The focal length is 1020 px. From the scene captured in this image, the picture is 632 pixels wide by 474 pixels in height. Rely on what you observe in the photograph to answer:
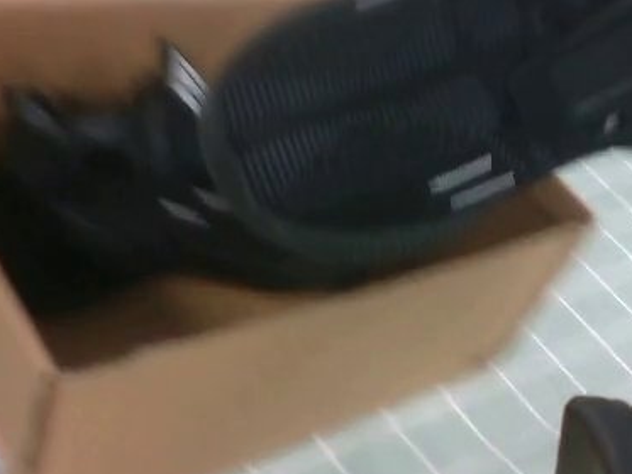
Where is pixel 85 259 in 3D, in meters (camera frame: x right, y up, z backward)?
(-0.113, -0.011, -0.494)

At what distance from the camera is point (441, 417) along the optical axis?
555 millimetres

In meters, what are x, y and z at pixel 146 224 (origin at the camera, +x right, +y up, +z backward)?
(-0.082, 0.006, -0.493)

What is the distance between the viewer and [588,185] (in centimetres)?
76.0

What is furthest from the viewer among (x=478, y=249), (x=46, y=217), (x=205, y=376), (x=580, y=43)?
(x=478, y=249)

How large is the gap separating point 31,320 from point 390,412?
0.635 ft

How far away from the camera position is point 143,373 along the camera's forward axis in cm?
37.0

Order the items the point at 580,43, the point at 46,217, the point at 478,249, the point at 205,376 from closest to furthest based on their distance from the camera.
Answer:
the point at 580,43
the point at 205,376
the point at 46,217
the point at 478,249

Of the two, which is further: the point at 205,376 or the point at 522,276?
the point at 522,276

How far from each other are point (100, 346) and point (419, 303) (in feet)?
0.529

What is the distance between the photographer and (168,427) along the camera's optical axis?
413 millimetres

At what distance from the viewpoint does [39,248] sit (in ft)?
1.612

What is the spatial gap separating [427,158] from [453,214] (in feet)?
0.133

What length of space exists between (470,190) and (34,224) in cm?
22.0

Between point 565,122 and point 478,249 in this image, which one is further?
point 478,249

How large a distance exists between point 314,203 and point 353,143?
2.7 centimetres

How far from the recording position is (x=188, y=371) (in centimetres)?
38.9

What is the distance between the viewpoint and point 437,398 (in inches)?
22.21

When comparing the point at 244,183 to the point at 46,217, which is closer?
the point at 244,183

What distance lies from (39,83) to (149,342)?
0.143m

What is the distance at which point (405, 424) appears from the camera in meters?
0.544

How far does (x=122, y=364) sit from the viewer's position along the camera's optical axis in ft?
1.179

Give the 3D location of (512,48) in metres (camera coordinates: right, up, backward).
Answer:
(0.065, 0.063, -0.349)
